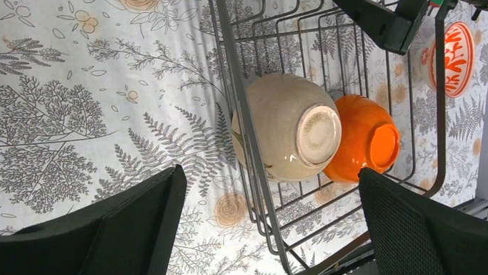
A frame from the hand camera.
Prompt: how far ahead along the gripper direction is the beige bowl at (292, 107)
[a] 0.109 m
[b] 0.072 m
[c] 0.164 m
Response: a

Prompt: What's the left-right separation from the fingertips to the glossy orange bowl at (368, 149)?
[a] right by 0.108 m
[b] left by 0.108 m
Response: a

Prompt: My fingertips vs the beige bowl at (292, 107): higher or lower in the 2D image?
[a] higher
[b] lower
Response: b

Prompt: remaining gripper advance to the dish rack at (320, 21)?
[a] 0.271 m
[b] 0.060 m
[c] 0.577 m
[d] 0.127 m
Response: a

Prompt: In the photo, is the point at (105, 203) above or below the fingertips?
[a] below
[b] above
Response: a

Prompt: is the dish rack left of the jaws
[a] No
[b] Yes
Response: a

